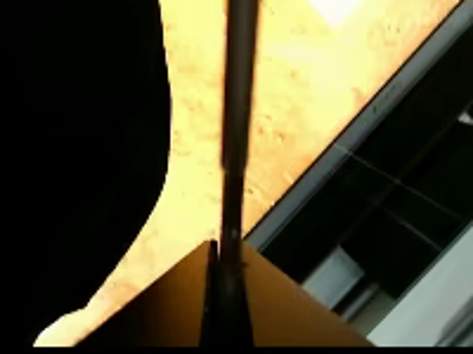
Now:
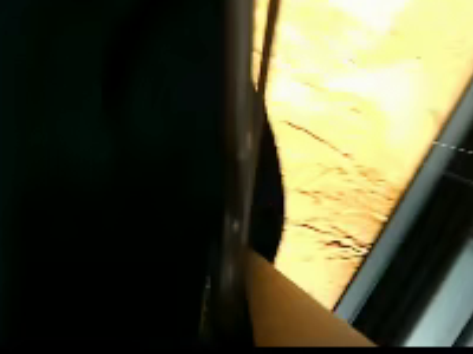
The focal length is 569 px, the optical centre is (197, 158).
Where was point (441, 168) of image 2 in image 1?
[328, 159]
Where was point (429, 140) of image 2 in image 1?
[323, 131]
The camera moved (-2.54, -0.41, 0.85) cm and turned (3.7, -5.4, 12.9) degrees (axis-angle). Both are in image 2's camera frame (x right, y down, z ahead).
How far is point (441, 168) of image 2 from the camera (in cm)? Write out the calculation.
In image 1: (328, 159)
Lens distortion: small
Without the rotation = (328, 159) rotated by (-3.7, 5.4, -12.9) degrees = (387, 160)
Parallax in x = 387 - 441 = -54 px
Pixels from centre = 387 - 197 = 190 px
Depth = (focal length · move right - pixels from centre · move ahead) / parallax = (569 · (-2.54) - 190 · 0.85) / (-54) = (-1445.26 - 161.5) / (-54) = -1606.76 / (-54) = 29.8 cm
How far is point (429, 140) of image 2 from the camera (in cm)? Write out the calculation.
In image 1: (323, 131)
Lens distortion: small
Without the rotation = (323, 131) rotated by (-3.7, 5.4, -12.9) degrees = (374, 133)
Parallax in x = 374 - 429 = -55 px
Pixels from centre = 374 - 197 = 177 px
Depth = (focal length · move right - pixels from centre · move ahead) / parallax = (569 · (-2.54) - 177 · 0.85) / (-55) = (-1445.26 - 150.45) / (-55) = -1595.71 / (-55) = 29.0 cm
